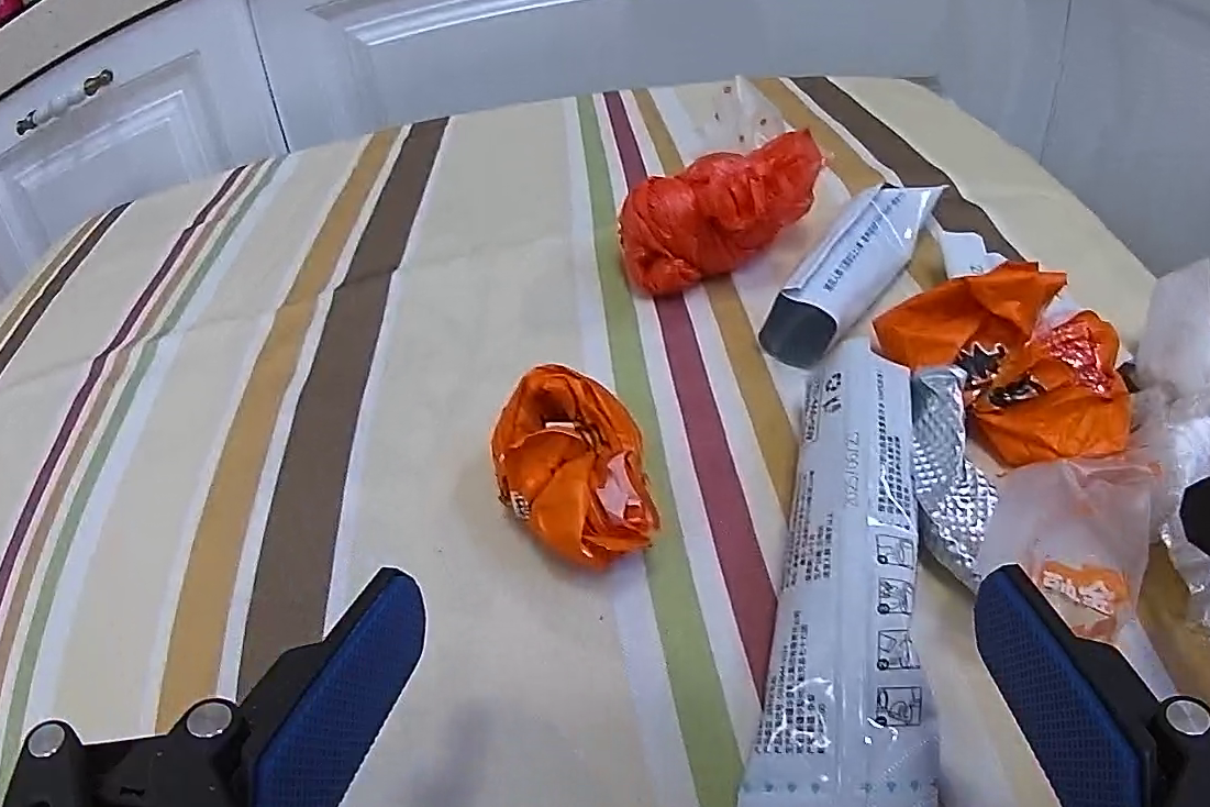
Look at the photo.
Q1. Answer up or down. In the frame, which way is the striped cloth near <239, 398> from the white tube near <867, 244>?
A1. down

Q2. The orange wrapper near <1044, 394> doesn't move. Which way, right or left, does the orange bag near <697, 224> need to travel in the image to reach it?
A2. right

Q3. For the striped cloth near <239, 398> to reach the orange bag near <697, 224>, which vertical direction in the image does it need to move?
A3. up

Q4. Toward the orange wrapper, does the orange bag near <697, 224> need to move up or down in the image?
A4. down

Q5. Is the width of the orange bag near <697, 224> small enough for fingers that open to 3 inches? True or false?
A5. True

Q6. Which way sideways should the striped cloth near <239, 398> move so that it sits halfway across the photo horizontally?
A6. right

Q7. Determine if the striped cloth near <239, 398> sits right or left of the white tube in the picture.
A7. left

